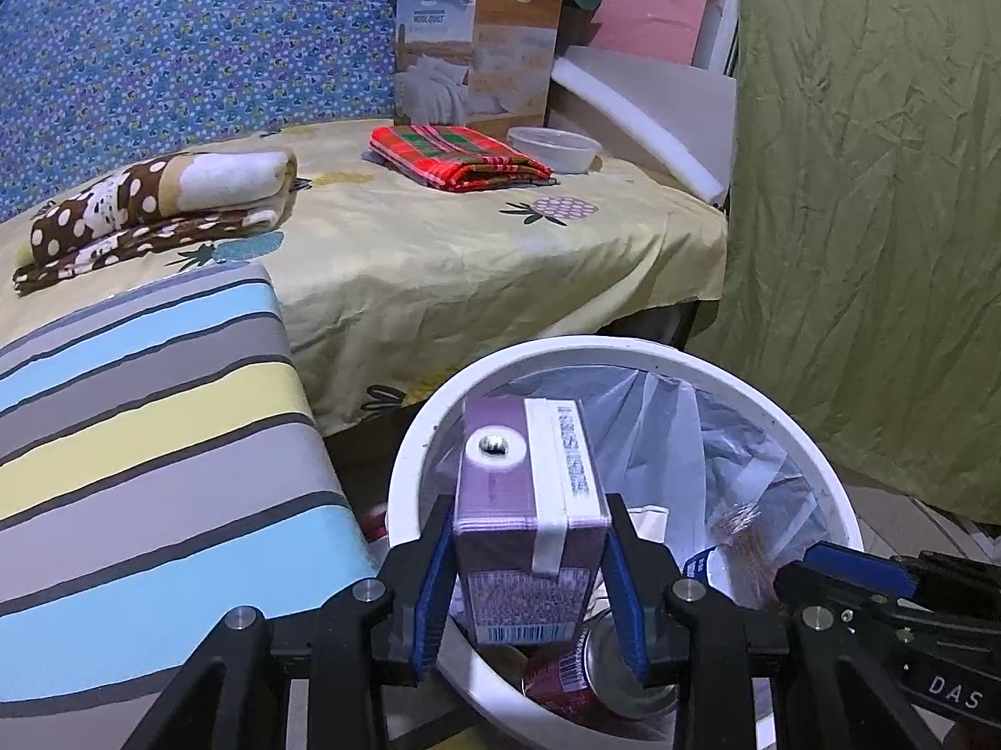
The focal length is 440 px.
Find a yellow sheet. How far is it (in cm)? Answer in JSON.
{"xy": [400, 282], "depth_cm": 47.7}
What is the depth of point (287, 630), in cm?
6.7
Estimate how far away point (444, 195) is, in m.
0.67
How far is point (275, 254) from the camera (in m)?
0.45
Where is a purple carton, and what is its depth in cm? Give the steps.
Pixel: (531, 511)
Edge pixels: (454, 521), (609, 521)
Size in the image = 609 − 454 = 155 px
Real size ≈ 3.5 cm
Depth = focal length × real size / size in the image = 440 × 3.5 / 155 = 9.9 cm
